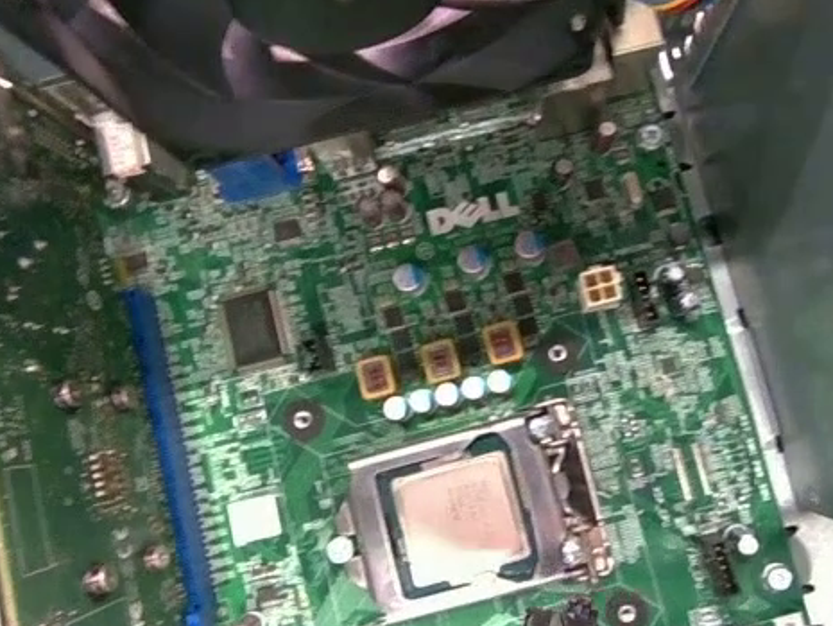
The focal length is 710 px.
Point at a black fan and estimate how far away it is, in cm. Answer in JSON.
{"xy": [262, 63], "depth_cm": 14.5}
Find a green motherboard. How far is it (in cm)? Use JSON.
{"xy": [461, 409], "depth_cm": 20.2}
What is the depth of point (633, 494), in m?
0.201
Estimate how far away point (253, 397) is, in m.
0.202
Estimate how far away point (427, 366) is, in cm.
19.6
